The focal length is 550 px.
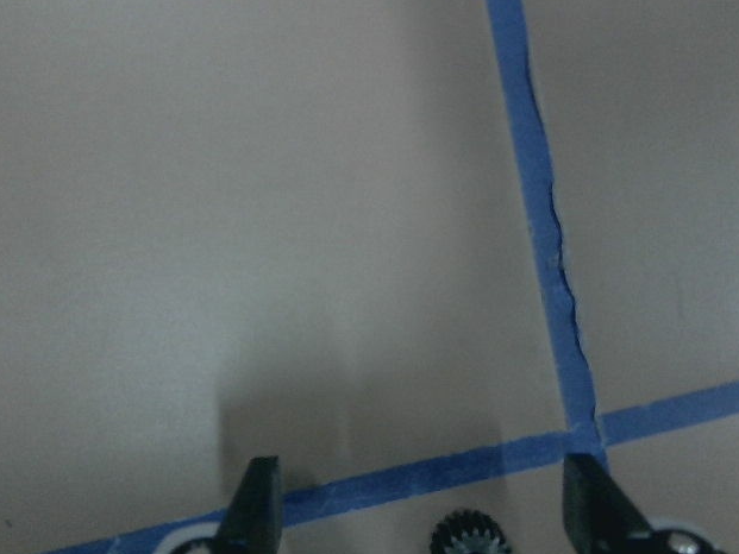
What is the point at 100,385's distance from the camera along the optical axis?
0.502 ft

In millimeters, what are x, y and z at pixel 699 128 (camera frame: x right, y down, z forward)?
(96, -43, 159)

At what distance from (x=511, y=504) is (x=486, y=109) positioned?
11.4cm

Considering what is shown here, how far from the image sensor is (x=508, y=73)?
0.155 metres

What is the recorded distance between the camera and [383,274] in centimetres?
15.6

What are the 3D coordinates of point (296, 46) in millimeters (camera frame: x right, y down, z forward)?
(-20, -63, 151)

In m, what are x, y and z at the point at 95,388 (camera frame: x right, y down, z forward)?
(-0.075, 0.031, 0.153)

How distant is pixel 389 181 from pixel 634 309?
8.1 centimetres

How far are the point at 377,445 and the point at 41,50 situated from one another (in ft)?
0.464

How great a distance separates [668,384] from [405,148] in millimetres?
104

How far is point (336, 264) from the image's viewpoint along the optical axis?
0.155 m

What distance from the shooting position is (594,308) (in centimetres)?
16.0

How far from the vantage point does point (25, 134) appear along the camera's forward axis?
14.9cm

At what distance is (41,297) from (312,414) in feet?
0.264

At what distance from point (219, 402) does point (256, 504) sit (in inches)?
1.38

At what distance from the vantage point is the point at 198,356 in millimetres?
154

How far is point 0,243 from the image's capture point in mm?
150

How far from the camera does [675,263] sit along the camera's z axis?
16.0 centimetres
